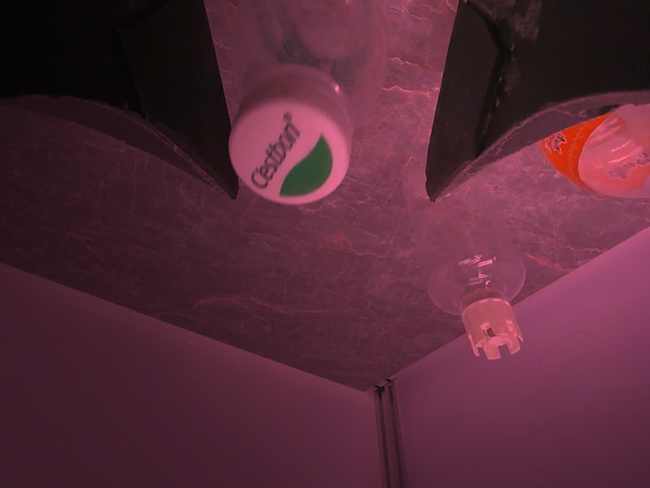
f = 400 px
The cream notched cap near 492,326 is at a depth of 24.3 centimetres.
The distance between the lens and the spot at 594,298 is 51.4 centimetres.
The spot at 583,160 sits 16.4 centimetres from the camera.
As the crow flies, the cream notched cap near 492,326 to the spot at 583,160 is 11.7 centimetres.
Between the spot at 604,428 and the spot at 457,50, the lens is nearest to the spot at 457,50.
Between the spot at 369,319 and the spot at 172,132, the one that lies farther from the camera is the spot at 369,319.
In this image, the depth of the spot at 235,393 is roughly 57.7 centimetres.
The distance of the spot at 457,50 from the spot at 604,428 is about 51.1 centimetres.
